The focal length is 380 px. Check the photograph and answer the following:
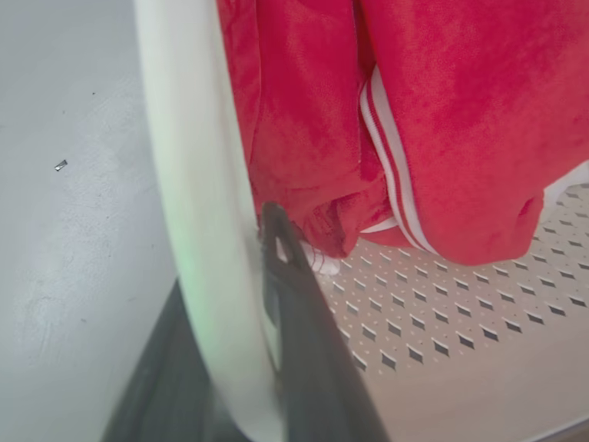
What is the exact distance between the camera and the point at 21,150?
0.805 feet

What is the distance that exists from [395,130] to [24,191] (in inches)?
10.09

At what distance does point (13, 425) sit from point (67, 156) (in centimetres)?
24.1

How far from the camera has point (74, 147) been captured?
25.0cm

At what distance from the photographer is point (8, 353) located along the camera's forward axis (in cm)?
28.6

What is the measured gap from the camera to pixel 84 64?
234 mm

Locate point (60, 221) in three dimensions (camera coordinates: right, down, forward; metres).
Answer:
(-0.173, 0.001, 0.264)

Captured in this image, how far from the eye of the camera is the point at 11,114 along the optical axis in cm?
23.7

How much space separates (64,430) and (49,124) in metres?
0.262

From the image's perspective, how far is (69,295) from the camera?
27.9 centimetres

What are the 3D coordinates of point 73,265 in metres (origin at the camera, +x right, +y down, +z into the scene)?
(-0.166, 0.034, 0.271)

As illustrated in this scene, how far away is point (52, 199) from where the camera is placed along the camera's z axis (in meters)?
0.260

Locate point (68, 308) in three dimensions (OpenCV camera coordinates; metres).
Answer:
(-0.176, 0.069, 0.282)

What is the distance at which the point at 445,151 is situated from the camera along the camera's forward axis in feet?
0.603

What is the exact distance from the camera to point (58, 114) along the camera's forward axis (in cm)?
24.3
